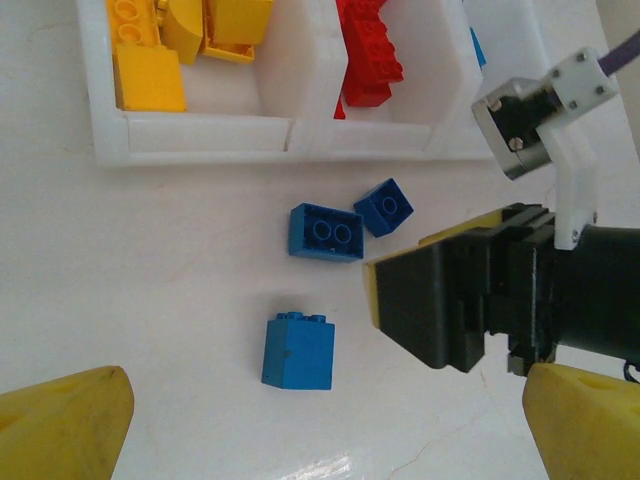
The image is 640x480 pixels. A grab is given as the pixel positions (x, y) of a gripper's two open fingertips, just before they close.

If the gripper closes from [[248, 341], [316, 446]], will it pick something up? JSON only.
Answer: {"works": false, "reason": "slips"}

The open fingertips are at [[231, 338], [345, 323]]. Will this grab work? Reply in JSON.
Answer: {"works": false, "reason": "blocked"}

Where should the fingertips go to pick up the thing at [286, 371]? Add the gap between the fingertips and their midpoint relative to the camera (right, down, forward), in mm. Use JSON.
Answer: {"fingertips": [[265, 300], [299, 409]], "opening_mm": 70, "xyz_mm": [-24, 71, 243]}

